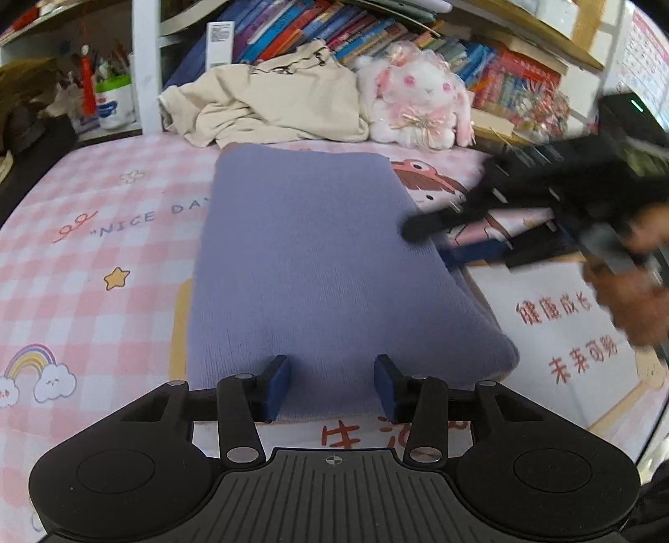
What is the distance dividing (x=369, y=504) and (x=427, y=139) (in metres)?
0.504

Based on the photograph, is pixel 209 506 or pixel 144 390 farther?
pixel 144 390

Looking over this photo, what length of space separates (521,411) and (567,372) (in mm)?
202

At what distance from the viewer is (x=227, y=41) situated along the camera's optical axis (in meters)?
0.343

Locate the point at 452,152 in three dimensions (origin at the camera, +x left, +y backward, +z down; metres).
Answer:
(-0.204, -0.482, -0.238)

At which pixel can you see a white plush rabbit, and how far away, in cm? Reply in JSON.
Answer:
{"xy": [418, 100], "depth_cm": 39.6}

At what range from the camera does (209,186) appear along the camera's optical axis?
31.0cm

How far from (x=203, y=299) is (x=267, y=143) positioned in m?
0.321

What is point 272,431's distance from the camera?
0.523 ft

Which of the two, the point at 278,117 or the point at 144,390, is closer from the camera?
the point at 144,390

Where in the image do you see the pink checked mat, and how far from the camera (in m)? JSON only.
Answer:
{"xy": [104, 250], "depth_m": 0.229}

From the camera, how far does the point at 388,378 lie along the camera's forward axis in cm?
10.7

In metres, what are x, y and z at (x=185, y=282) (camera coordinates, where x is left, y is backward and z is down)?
(0.115, -0.219, -0.004)

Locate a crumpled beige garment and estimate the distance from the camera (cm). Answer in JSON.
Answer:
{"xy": [272, 104], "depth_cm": 39.3}

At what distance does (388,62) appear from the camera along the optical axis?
380 mm

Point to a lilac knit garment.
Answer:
(309,259)

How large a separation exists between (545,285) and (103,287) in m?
0.420

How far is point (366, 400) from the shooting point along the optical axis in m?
0.139

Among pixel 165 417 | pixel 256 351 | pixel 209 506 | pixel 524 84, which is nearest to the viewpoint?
pixel 209 506

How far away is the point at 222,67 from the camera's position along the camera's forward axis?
1.166 ft

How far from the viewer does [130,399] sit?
153 mm
